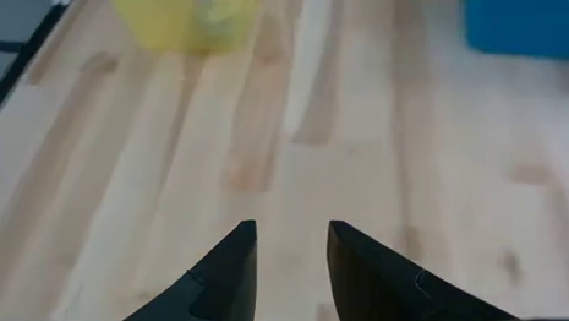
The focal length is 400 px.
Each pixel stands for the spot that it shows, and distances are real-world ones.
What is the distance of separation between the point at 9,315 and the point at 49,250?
50mm

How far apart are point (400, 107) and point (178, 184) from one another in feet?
0.66

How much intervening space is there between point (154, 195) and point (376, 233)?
0.17 metres

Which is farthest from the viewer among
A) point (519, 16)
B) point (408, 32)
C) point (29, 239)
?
point (408, 32)

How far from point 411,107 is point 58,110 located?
325 mm

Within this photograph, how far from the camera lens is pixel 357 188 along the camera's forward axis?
12.13 inches

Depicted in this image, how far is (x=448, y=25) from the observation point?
1.342 ft

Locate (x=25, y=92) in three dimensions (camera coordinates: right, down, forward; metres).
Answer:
(-0.258, -0.068, 0.381)

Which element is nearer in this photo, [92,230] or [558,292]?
[558,292]

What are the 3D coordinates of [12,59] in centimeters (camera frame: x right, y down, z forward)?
(-29.2, -10.9, 41.1)

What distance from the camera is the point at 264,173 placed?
1.046 feet

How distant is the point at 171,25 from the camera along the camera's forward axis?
0.37m

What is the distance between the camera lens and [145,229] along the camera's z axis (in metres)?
0.29

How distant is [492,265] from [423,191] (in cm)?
6.7

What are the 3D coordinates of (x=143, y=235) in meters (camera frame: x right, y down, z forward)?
(-0.106, 0.056, 0.291)

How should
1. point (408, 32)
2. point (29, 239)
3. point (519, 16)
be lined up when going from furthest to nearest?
point (408, 32) > point (519, 16) > point (29, 239)

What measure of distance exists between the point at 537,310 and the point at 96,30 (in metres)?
0.47

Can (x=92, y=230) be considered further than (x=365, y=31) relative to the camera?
No

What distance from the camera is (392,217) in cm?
29.4

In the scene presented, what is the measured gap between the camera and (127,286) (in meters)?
0.27

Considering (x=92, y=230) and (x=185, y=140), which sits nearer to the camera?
(x=92, y=230)

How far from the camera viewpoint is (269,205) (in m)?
0.30

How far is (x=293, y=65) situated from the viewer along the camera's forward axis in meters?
0.39
